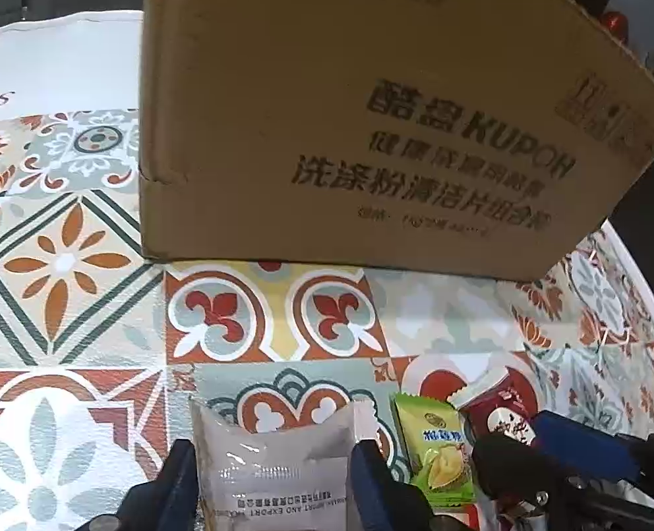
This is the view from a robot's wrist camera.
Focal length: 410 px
Can you tell how far the brown cardboard box @ <366, 117> is from the camera? Report lengths in centimeters. Answer: 12.4 cm.
Checking: how far is the white translucent snack packet @ <277, 479> from my camera right now? Report lengths in centimeters. Answer: 9.7 cm.
Compute the depth of the spot at <80, 198> in camera coordinates. Report lengths in centimeters. Answer: 17.2 cm.
the spot at <172, 22> or the spot at <382, 95> nearer to camera Answer: The spot at <172, 22>.
By what amount is the spot at <415, 33> deeper than the spot at <441, 520>? Report lengths in centimeters. Answer: 3.0 cm.
Estimate how far from the lens the spot at <437, 146> is. Report lengths in centimeters. Answer: 13.8 cm.
